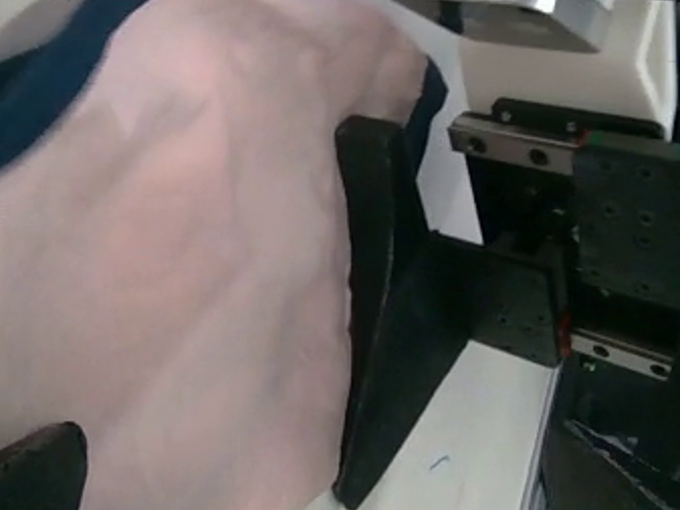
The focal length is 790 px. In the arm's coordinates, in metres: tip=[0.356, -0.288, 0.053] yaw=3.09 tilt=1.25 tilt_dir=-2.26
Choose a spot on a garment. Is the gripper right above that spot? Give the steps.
Garment: at (95, 236)
Where the gripper would land: (140, 414)
Offset right in the image: about -0.015 m
Offset up in the image: about 0.037 m
Image right, in the arm's axes = (cos(yaw), sin(yaw)) = (cos(3.09), sin(3.09)) = (-0.999, 0.052)
Image up, in the arm's axes = (-sin(yaw), cos(yaw)) = (-0.052, -0.999)
Move = offset right * image right + offset up * image up = -0.015 * (-0.999, 0.052) + 0.037 * (-0.052, -0.999) = (0.013, -0.038) m
Target = tip + move = (0.356, -0.288) + (0.013, -0.038) = (0.369, -0.326) m
Length of the move = sqrt(0.013^2 + (-0.038)^2) = 0.040 m
Lined up (within 0.02 m)? 0.040 >= 0.02, so no
